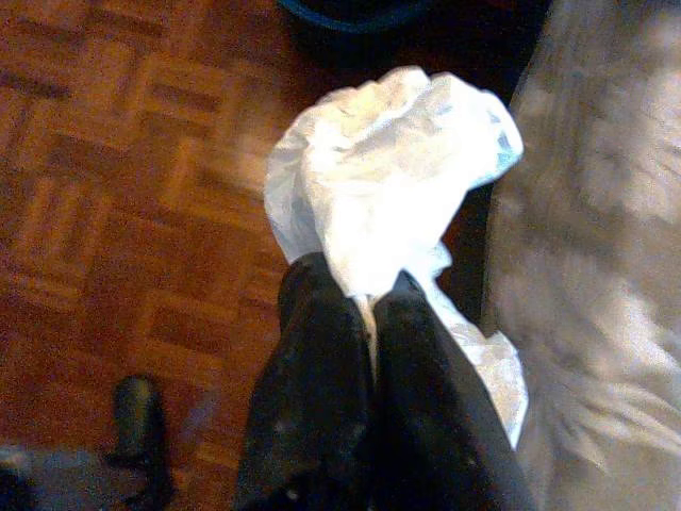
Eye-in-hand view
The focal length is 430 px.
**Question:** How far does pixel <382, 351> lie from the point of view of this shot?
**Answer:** about 6.4 cm

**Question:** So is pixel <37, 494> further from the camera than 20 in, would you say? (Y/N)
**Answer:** N

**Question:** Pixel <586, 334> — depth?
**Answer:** about 27.0 cm

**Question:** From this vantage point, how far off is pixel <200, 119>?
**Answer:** about 67.7 cm

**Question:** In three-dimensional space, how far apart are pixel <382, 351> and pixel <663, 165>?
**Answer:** about 26.5 cm

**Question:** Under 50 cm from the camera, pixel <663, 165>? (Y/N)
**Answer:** Y

